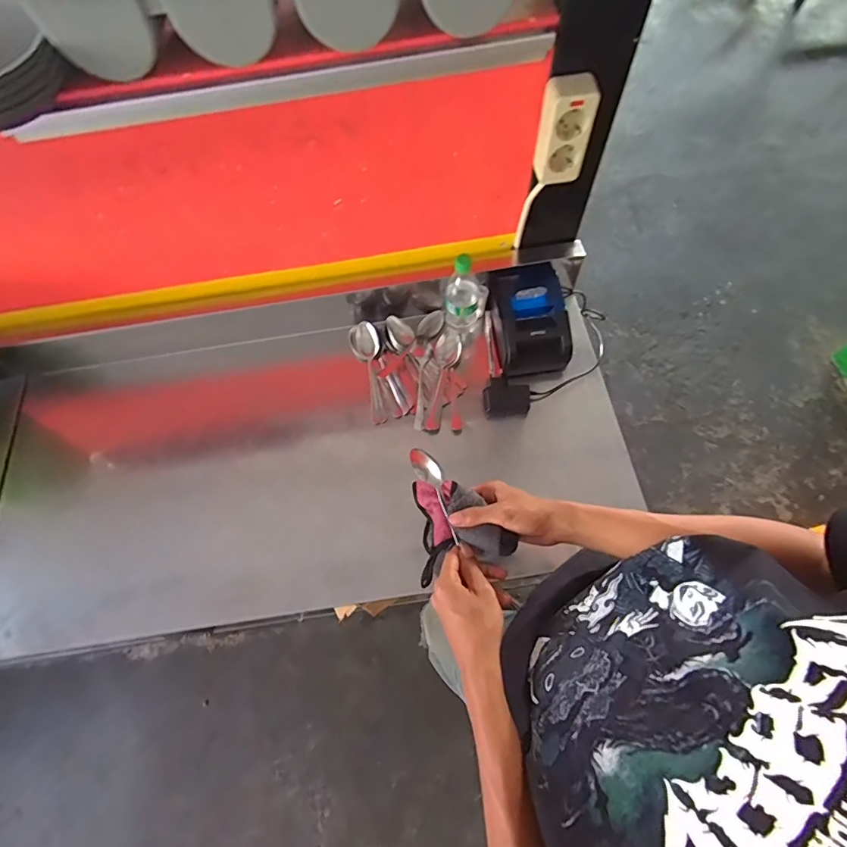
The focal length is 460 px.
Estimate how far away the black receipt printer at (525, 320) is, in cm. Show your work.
Edges: (521, 266), (540, 376)
Physical span parallel to the image plane: about 18.7 cm
Apparent span = sqrt((540 - 521)^2 + (376 - 266)^2) = 112 px
Depth = focal length * physical span / apparent span = 460 * 18.7 / 112 = 76.8 cm
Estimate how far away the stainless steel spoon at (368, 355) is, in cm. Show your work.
Edges: (360, 322), (381, 423)
Physical span parallel to the image plane: about 17.8 cm
Apparent span = sqrt((381 - 360)^2 + (423 - 322)^2) = 103 px
Depth = focal length * physical span / apparent span = 460 * 17.8 / 103 = 79.5 cm
